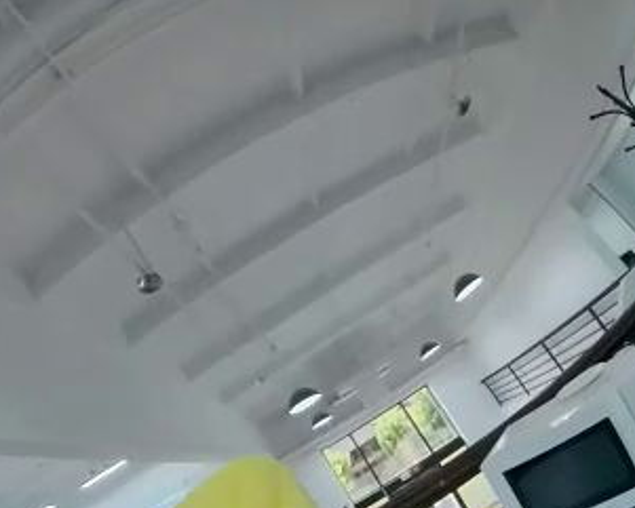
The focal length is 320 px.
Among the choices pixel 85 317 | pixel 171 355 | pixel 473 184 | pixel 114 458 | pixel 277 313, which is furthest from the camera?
pixel 473 184

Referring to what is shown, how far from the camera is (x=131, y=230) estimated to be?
7.965ft

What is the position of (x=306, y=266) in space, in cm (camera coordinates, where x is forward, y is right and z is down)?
(450.7, -14.2, 16.8)

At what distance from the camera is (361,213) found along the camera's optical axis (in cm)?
440.2

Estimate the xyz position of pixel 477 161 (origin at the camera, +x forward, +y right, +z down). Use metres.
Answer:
(5.044, 2.478, -1.527)

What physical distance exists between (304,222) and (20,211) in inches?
108.70

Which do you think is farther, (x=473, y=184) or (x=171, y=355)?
(x=473, y=184)

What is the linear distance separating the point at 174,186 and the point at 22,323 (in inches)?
63.36

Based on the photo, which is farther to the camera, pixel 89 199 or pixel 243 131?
pixel 243 131

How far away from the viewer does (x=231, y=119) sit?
250.8 cm

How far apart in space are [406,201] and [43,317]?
15.213 ft

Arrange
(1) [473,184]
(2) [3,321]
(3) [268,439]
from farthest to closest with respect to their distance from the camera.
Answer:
(3) [268,439] → (1) [473,184] → (2) [3,321]

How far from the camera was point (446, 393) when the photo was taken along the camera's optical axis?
7355 mm

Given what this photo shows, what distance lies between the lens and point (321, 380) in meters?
6.80

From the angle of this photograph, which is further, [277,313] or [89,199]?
[277,313]

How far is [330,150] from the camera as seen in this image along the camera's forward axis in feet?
11.18

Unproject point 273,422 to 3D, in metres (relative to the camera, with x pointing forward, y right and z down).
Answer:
(6.803, -0.989, 3.978)

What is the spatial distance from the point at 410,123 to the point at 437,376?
20.596 ft

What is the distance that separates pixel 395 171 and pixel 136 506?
690.0 cm

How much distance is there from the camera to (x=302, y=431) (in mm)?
7025

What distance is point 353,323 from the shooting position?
5.88m

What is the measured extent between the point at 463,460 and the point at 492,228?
5516 millimetres

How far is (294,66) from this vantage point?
247.5 cm
